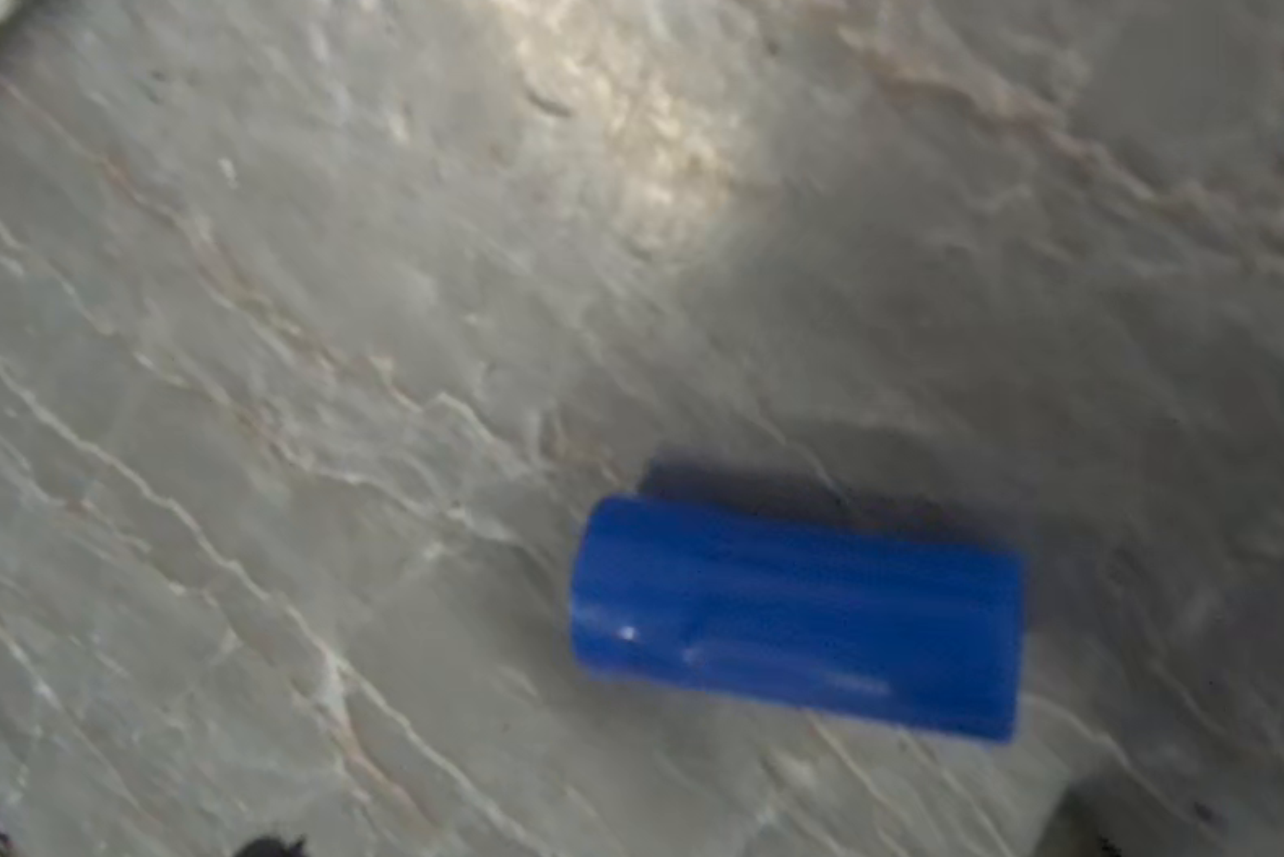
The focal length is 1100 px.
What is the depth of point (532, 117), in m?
0.086
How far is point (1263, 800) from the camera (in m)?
0.085
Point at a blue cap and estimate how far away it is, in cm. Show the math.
Position in the image: (712, 602)
Endpoints: (573, 579), (1019, 649)
Size in the image = √((1019 − 573)² + (649 − 579)²) = 451 px
Real size ≈ 3.4 cm
Distance from the camera = focal length × real size / size in the image = 1100 × 3.4 / 451 = 8.3 cm
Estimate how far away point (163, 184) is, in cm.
10.4
